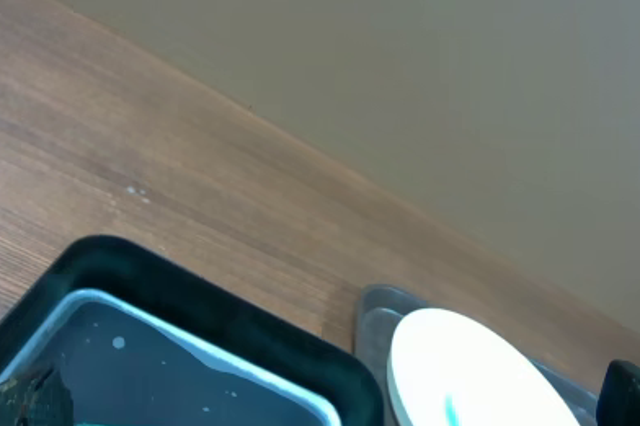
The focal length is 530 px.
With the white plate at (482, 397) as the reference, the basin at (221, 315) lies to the left in the picture.
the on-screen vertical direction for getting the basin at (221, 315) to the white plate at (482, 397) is down
